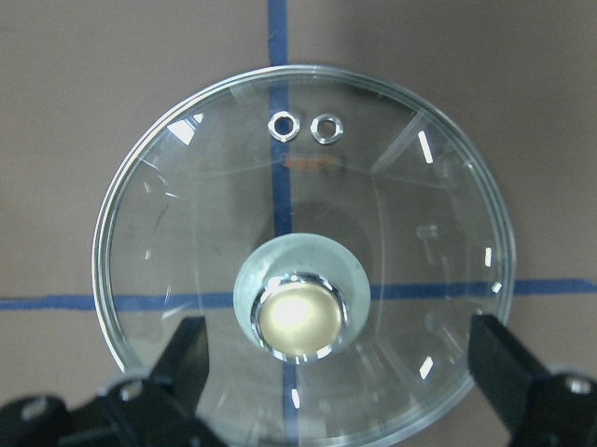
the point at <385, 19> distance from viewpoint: 231 mm
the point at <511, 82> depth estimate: 238 mm
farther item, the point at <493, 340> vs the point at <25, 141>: the point at <25, 141>
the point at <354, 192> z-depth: 249 mm
